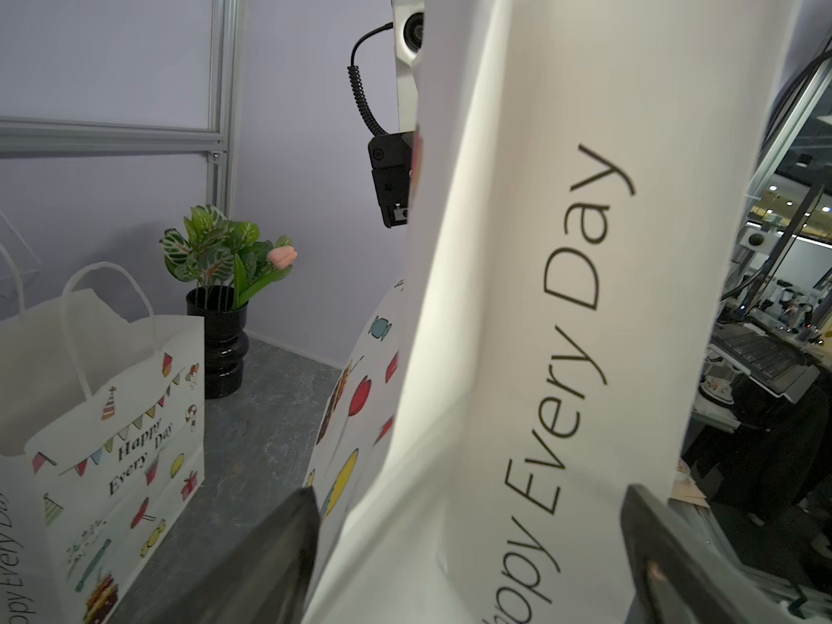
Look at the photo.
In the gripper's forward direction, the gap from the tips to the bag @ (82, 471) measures 0.148 m.
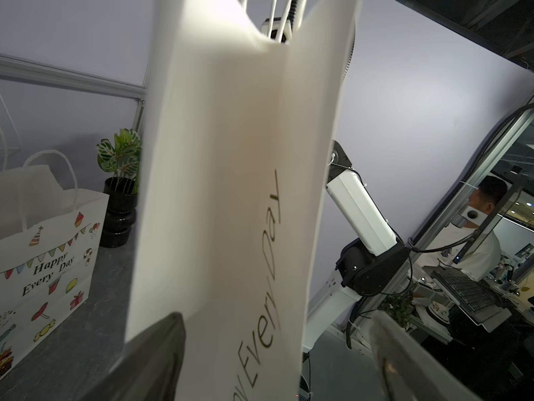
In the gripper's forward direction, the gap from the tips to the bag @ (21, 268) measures 0.182 m.
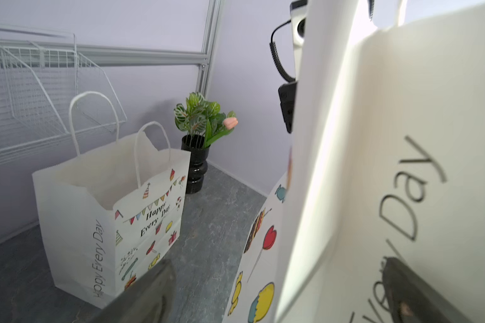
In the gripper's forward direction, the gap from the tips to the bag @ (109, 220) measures 0.183 m.
